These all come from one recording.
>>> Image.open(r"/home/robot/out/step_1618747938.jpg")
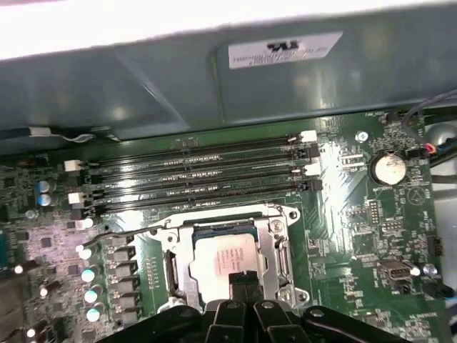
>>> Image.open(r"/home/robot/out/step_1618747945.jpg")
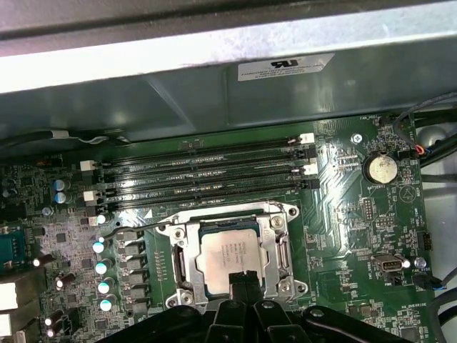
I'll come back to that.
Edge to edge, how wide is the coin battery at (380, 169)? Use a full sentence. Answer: The width of the coin battery at (380, 169) is 2.3 cm.
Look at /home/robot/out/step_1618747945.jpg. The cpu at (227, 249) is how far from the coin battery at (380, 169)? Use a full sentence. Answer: The coin battery at (380, 169) and the cpu at (227, 249) sit about 12.0 cm from each other.
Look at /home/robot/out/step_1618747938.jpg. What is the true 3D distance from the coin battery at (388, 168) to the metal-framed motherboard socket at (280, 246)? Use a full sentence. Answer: Measured in 3D, the distance from the coin battery at (388, 168) to the metal-framed motherboard socket at (280, 246) is 8.7 cm.
